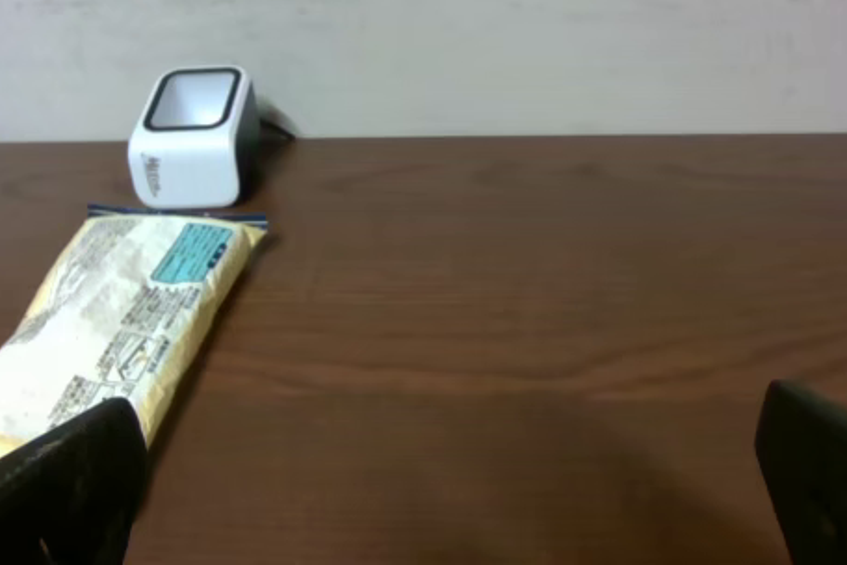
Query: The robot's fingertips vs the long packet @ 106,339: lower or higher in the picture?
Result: The robot's fingertips are lower in the picture.
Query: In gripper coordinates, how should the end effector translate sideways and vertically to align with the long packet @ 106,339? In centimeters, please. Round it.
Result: Move the gripper 18 cm to the left and 12 cm down.
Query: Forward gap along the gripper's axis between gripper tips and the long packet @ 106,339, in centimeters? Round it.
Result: 19 cm more.
